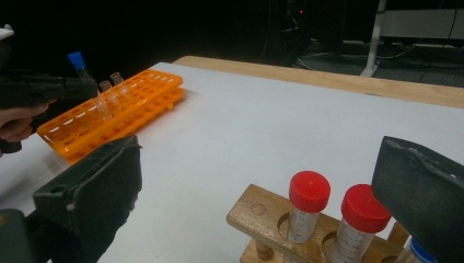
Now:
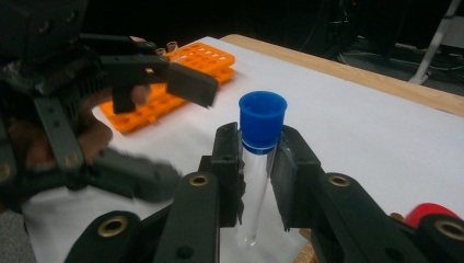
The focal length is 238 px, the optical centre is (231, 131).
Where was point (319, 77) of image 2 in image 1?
[263, 83]
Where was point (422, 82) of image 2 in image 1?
[374, 72]
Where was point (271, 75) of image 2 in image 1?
[220, 88]
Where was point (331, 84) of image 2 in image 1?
[274, 88]
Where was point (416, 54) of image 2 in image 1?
[364, 47]
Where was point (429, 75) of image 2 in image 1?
[378, 64]
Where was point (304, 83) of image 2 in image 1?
[250, 91]
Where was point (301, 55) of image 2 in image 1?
[248, 65]
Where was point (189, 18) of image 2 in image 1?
[147, 46]
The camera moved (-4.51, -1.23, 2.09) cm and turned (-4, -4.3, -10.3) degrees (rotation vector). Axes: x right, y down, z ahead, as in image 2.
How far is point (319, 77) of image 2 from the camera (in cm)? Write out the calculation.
Match in image 1: (263, 83)
Lens distortion: small
Without the rotation = (263, 83) rotated by (4, 4.3, 10.3) degrees = (292, 73)
Parallax in x = 292 − 319 = -27 px
Pixels from centre = 292 − 231 = 61 px
Depth = (focal length × move right − pixels from centre × move ahead) ÷ parallax = (238 × (-4.51) − 61 × 2.09) ÷ (-27) = (-1073.38 − 127.49) ÷ (-27) = -1200.87 ÷ (-27) = 44.5 cm
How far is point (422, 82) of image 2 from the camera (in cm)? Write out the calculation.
Match in image 1: (374, 72)
Lens distortion: small
Without the rotation = (374, 72) rotated by (4, 4.3, 10.3) degrees = (413, 81)
Parallax in x = 413 − 422 = -9 px, too small to triangulate
Estimated depth ≈ 144.5 cm
